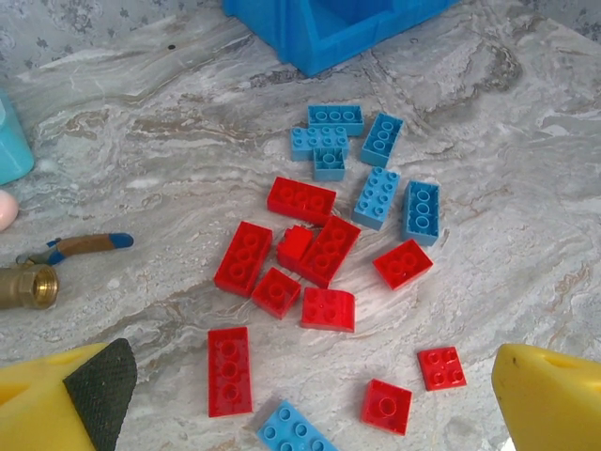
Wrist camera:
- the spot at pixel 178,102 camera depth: 456 millimeters.
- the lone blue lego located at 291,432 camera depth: 270 millimeters.
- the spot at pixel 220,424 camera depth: 284 millimeters.
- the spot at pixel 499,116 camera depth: 473 millimeters.
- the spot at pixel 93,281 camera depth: 336 millimeters.
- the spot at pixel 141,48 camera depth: 505 millimeters.
